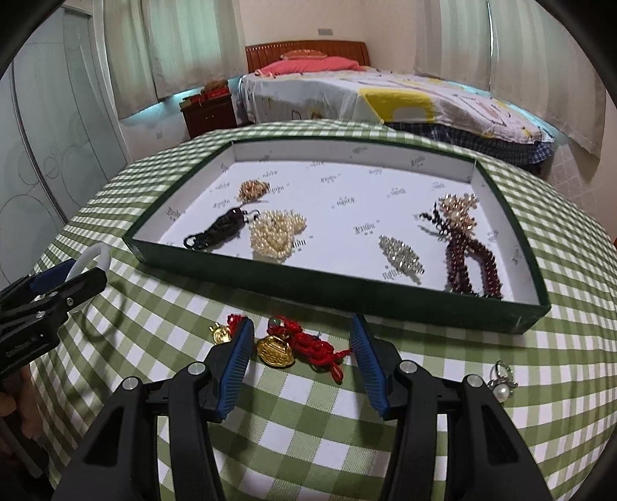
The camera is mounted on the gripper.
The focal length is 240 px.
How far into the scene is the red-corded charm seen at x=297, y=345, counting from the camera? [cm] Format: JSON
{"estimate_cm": 11.8}

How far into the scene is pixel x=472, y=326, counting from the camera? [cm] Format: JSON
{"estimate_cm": 11.6}

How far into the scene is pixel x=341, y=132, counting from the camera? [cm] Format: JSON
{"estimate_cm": 35.4}

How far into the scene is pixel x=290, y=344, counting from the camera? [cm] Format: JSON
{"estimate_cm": 12.0}

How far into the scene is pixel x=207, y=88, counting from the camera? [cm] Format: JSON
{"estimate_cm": 155.0}

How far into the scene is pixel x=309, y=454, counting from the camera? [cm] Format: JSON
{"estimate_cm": 8.8}

